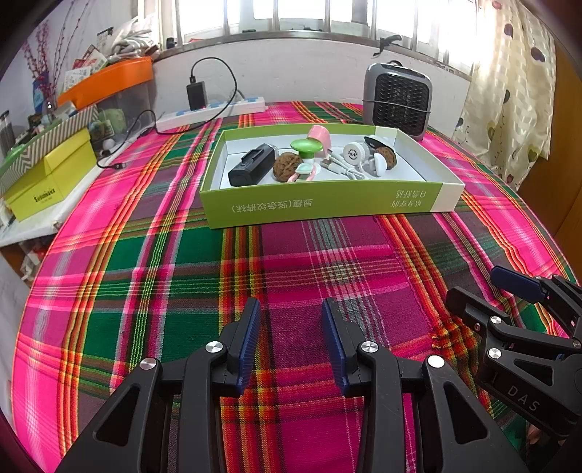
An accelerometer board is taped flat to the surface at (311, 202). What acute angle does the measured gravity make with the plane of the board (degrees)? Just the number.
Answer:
1
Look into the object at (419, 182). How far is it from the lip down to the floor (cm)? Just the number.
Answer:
3.4
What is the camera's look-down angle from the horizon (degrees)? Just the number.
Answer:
46
